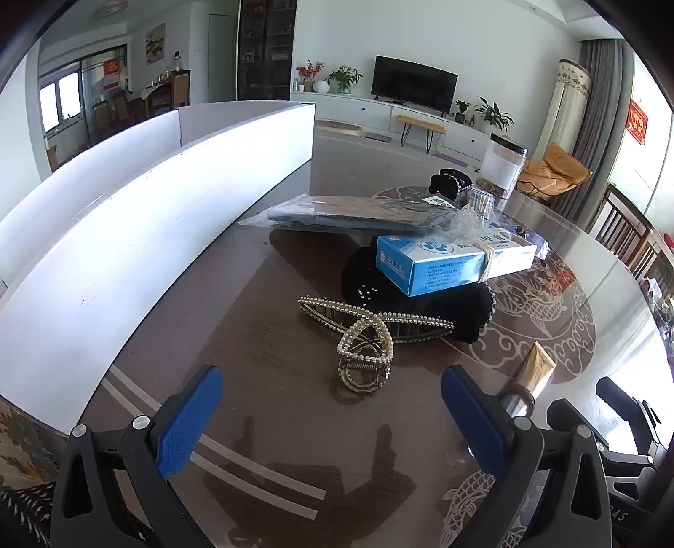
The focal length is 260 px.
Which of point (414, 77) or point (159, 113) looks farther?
point (159, 113)

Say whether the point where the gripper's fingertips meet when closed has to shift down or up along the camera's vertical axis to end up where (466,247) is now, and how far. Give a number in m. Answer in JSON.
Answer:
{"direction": "up", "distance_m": 0.063}

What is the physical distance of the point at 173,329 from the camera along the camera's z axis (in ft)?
0.55

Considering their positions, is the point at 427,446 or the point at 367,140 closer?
the point at 427,446

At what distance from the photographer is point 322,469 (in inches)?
4.70

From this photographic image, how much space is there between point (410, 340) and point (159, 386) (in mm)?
174

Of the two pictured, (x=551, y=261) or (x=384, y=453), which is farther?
(x=551, y=261)

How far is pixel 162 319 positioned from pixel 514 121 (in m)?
3.26

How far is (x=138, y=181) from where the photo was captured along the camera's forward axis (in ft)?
0.41

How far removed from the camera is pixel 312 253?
0.23m

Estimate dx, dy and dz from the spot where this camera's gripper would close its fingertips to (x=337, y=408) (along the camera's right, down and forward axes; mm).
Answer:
(4, 35, 15)

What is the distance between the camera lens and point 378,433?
136mm

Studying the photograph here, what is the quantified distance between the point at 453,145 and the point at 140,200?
2934 mm

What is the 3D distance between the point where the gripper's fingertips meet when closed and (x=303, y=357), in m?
0.04

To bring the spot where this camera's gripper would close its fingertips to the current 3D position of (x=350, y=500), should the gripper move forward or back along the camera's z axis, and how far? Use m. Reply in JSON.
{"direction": "back", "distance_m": 0.023}

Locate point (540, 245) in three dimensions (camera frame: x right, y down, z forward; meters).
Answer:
(0.287, -0.064, 0.264)

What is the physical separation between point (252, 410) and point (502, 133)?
319.8 centimetres

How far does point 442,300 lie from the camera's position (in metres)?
0.16

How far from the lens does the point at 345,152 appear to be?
448 mm

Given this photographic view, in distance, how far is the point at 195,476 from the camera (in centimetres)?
10.5

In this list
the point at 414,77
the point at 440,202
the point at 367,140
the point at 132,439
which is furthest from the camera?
the point at 414,77

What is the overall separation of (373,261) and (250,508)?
0.17 meters

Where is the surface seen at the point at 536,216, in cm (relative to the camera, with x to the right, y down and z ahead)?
(43.0, -15.9, 39.8)

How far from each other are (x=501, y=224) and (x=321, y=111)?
2.98 m

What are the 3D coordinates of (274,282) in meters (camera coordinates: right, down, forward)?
(-0.046, -0.008, 0.209)

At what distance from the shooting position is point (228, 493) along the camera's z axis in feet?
0.34

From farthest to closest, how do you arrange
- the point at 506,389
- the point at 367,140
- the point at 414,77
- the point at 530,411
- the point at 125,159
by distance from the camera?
1. the point at 414,77
2. the point at 367,140
3. the point at 125,159
4. the point at 506,389
5. the point at 530,411
